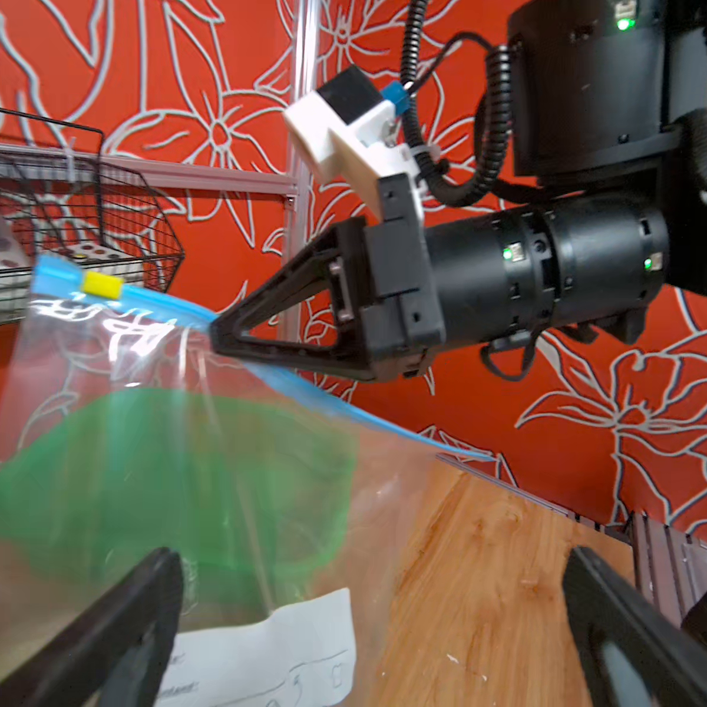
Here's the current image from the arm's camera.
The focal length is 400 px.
From the fingertips, the distance to the blue strip seen at (x=57, y=278) comes to 163mm.
